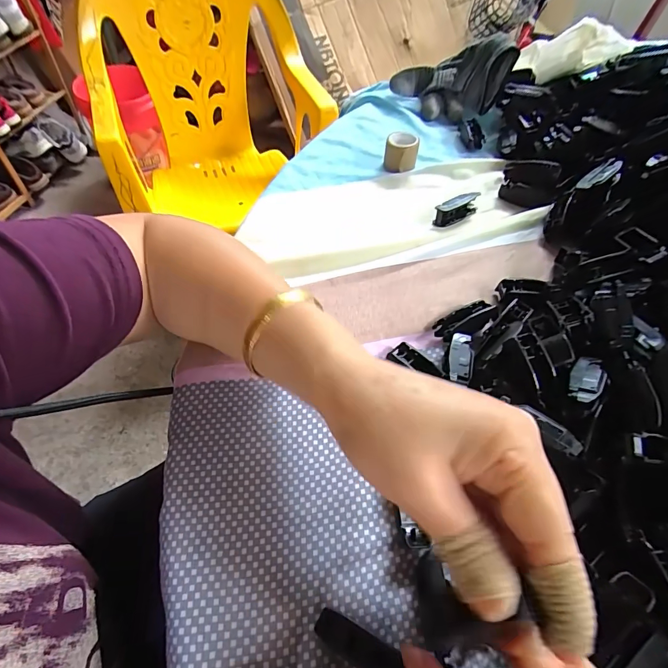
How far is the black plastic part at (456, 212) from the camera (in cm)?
35.9
